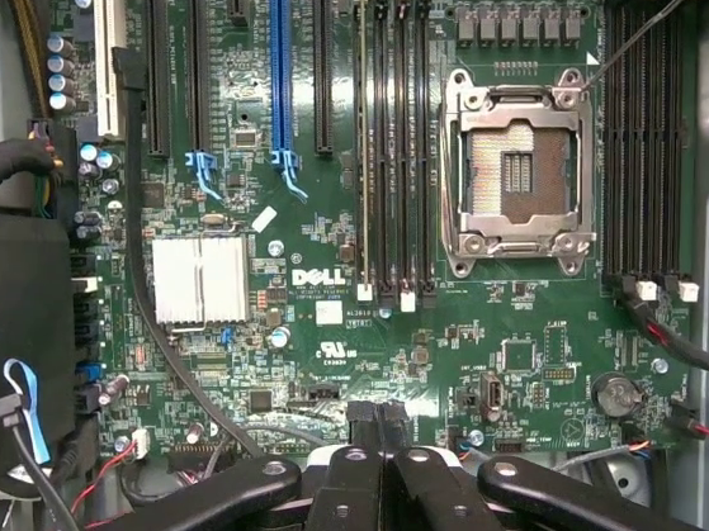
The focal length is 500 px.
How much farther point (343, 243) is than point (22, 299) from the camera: 0.061 m.
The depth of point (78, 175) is 0.246 m.
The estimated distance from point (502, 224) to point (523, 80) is 0.073 m.
